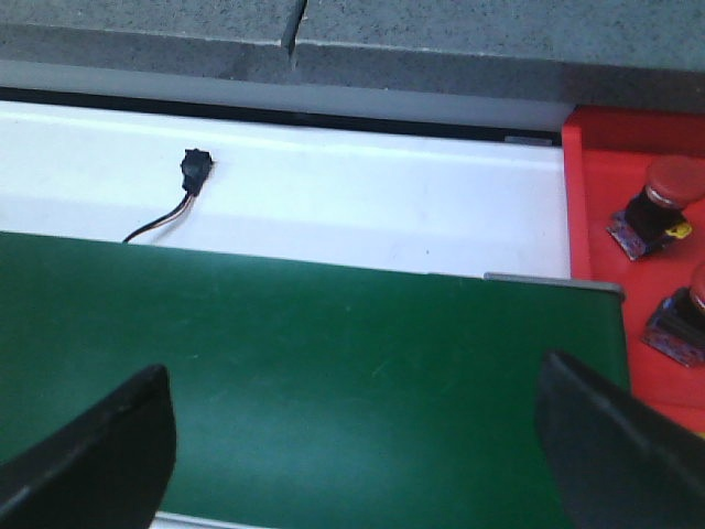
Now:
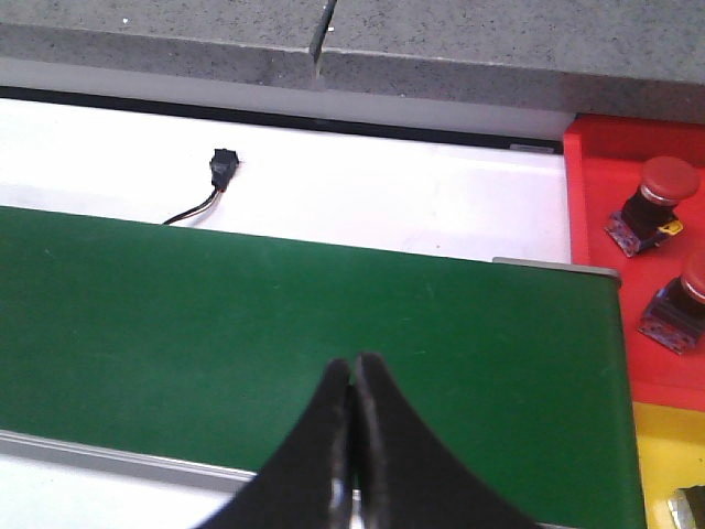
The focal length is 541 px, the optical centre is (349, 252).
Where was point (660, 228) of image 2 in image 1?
[667, 231]
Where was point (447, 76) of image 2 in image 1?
[434, 67]
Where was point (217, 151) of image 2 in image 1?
[188, 152]
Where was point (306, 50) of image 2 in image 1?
[278, 42]
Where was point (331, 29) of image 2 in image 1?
[305, 18]
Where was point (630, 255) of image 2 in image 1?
[634, 258]
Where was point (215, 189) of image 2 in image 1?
[187, 193]
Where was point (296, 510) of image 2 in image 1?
on the gripper
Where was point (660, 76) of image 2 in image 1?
[667, 64]
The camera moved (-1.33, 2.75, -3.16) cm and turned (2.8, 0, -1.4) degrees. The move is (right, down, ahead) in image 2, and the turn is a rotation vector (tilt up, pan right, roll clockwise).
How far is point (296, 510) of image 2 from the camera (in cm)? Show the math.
Same point in image 1: it moves with the camera, so can't triangulate
Depth: about 6.2 cm
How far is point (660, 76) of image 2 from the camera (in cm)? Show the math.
Same point in image 1: (667, 64)
Lens distortion: small
Corrected for the turn = (667, 64) rotated by (-2.8, 0, 1.4) degrees = (666, 101)
Parallax in y = 101 - 76 = 25 px
Pixels from centre = 101 - 252 = -151 px
Depth = (focal length * move down - pixels from centre * move ahead) / parallax = (541 * 2.75 - (-151) * (-3.16)) / 25 = (1487.75 - 477.16) / 25 = 1010.59 / 25 = 40.4 cm
